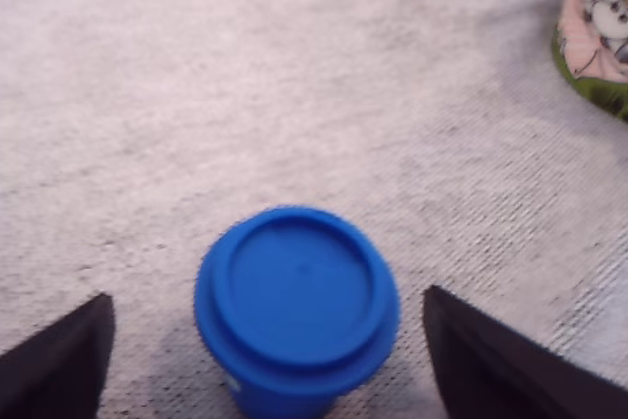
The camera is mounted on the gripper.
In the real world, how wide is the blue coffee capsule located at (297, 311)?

I'd estimate 0.034m.

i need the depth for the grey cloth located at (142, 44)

The camera is 0.207m from the grey cloth located at (142, 44).

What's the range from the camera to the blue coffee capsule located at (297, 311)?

Roughly 0.104m from the viewpoint.

